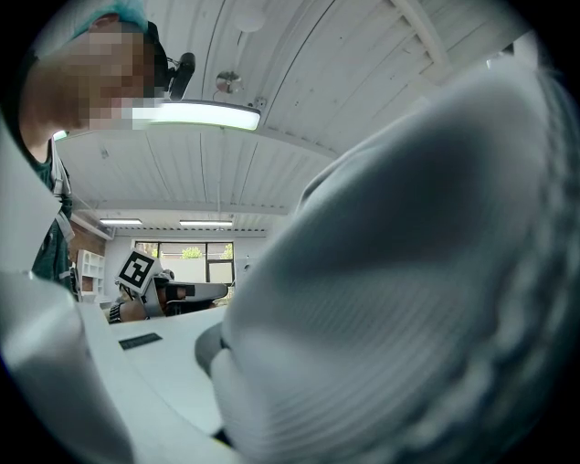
For pixel (192, 216) versus pixel (252, 237), the deeper object is pixel (252, 237).
The segment joining pixel (252, 237) and pixel (257, 168) has a length of 303 cm.
As far as I can tell, pixel (268, 107) is 113 cm from the camera.
From the viewpoint, pixel (257, 168) is farther than pixel (229, 159) by approximately 28 cm.
The depth of pixel (221, 208) is 276 cm.
The distance between the camera and pixel (174, 142) comes out to 123 cm.
Straight-line distance, pixel (221, 208) to pixel (174, 142): 165 cm.
